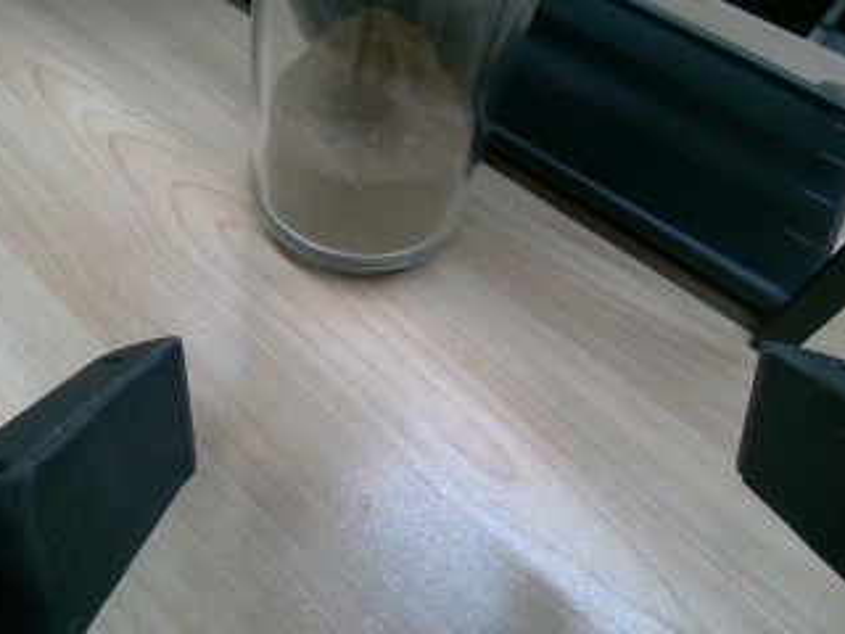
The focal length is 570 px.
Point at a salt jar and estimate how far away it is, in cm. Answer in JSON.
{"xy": [378, 72], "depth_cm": 11.5}
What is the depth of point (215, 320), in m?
0.138
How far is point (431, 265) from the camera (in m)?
0.168
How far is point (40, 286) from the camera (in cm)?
13.4
